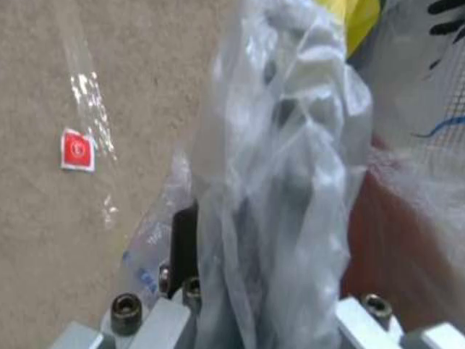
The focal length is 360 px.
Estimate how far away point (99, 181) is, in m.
0.524
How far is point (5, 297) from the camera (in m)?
0.432
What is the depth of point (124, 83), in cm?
60.0
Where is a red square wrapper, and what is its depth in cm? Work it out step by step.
Location: (78, 150)
Edges: (61, 150), (94, 150)
Size in the image = 94 − 61 = 33 px
True size ≈ 4.7 cm
Distance from the camera = focal length × true size / size in the image = 360 × 4.7 / 33 = 51.3 cm
